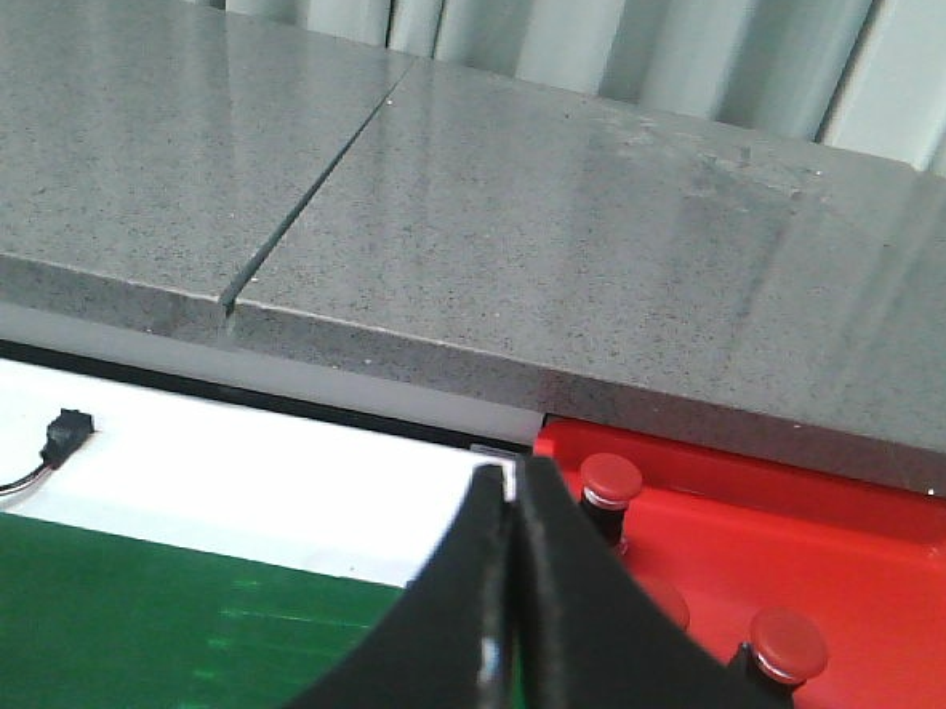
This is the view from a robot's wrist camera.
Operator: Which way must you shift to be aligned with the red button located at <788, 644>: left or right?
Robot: right
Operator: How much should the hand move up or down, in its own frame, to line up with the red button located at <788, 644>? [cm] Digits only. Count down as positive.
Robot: 22.4
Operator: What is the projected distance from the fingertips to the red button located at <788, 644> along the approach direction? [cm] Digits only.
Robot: 21.3
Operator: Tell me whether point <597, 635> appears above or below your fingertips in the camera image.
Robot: below
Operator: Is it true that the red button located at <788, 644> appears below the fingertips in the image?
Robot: yes
